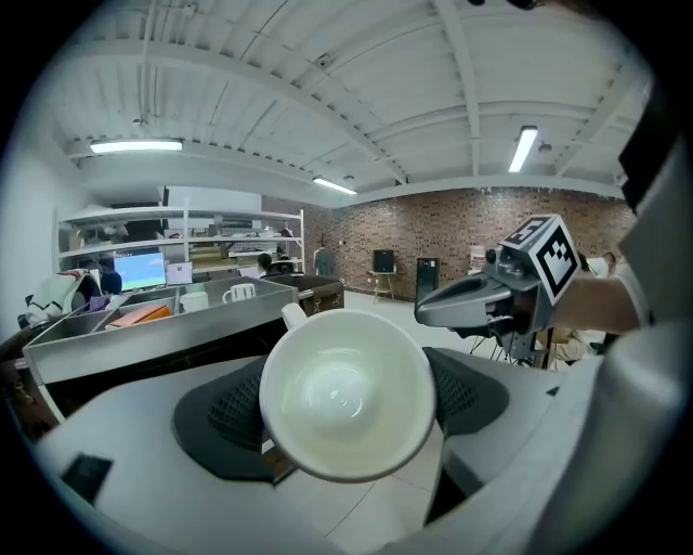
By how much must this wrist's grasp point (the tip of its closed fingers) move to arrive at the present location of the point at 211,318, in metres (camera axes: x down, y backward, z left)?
(0.046, -0.190, 0.315)

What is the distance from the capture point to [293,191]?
3.511 m

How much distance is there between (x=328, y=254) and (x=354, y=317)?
4959 mm

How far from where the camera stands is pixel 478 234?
2.613m

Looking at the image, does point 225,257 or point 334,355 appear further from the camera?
point 225,257

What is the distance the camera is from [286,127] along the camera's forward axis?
1.680 m

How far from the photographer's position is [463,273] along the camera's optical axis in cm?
287.7

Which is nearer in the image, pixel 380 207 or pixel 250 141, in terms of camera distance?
pixel 250 141

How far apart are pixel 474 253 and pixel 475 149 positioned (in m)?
1.743

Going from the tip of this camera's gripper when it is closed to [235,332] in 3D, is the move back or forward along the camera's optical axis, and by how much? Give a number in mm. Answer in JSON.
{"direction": "forward", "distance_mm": 234}

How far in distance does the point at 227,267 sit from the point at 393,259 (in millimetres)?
3056

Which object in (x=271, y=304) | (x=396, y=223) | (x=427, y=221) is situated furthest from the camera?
(x=396, y=223)

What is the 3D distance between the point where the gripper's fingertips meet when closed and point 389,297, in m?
4.065

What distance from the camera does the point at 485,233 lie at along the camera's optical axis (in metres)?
2.519

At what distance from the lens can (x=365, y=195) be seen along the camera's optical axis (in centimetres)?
400.3

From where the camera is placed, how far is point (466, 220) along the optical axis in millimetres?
2715

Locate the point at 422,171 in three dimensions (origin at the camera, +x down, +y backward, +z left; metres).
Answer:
(-2.204, -3.004, -1.611)

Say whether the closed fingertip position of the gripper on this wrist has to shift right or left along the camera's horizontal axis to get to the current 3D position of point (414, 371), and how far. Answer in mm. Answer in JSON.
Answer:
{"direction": "right", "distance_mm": 28}

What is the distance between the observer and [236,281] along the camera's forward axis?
2.354 feet

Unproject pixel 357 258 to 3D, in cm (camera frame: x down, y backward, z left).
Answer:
(-43.2, -446.8, -27.5)

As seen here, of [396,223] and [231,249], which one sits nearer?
[231,249]

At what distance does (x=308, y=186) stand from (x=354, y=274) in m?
2.640

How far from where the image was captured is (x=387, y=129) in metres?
1.801

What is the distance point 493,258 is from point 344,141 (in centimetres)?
282.9

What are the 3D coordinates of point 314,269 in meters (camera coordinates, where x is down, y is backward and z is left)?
(-0.159, -5.273, 1.089)

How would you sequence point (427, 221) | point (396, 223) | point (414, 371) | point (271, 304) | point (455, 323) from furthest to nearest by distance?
point (396, 223), point (427, 221), point (271, 304), point (455, 323), point (414, 371)

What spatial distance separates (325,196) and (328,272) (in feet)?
7.290
